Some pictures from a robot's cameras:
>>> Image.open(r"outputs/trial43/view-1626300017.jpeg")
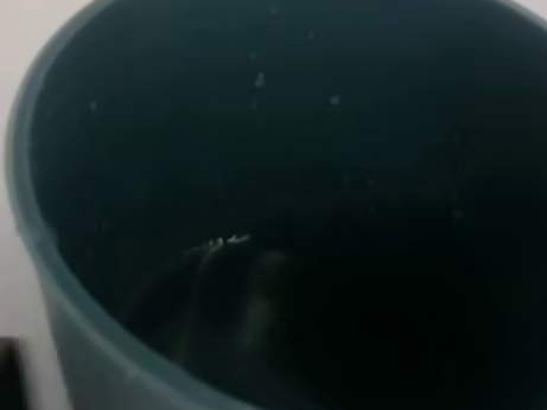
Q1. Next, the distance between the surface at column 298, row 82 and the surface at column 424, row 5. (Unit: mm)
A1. roughly 24 millimetres

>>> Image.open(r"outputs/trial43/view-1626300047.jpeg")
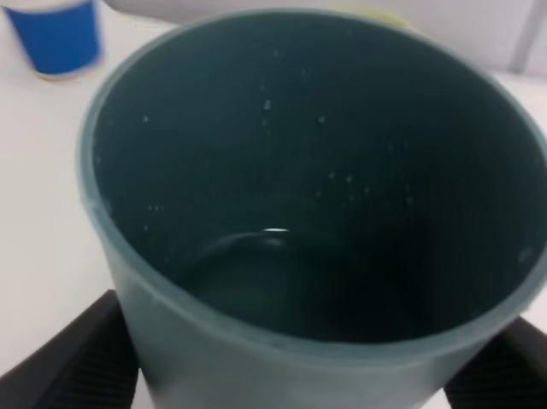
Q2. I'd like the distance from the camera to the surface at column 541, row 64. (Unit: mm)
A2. roughly 401 millimetres

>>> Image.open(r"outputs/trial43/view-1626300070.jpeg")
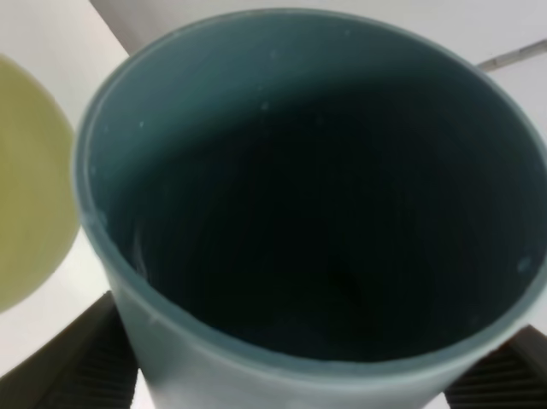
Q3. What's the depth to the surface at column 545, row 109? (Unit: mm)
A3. roughly 315 millimetres

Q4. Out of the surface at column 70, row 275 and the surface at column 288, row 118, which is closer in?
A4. the surface at column 288, row 118

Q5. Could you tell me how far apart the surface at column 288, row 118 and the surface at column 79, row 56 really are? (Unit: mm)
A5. roughly 165 millimetres

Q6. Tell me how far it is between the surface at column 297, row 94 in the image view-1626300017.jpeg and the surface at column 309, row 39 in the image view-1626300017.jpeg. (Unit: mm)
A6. roughly 11 millimetres

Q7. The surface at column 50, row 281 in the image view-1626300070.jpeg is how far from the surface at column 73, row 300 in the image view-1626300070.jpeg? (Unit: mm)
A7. roughly 13 millimetres

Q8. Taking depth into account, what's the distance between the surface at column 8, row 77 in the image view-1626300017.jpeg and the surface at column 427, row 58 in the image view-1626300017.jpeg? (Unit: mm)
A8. roughly 122 millimetres

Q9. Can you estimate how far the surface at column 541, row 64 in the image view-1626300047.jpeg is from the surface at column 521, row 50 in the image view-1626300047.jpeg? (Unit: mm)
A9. roughly 19 millimetres

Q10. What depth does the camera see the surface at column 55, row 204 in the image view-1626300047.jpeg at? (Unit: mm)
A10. roughly 316 millimetres

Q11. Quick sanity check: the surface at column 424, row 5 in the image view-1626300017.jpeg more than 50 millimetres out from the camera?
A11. yes

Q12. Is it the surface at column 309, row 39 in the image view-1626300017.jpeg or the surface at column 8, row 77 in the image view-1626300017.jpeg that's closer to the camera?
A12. the surface at column 309, row 39 in the image view-1626300017.jpeg

